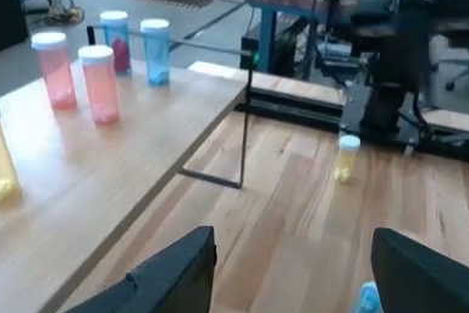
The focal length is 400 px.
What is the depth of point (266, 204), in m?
0.499
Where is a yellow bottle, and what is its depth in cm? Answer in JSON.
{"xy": [348, 142], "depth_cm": 51.9}
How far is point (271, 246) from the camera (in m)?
0.442
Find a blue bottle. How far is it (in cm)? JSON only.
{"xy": [155, 27], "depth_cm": 37.6}
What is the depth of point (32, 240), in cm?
22.8
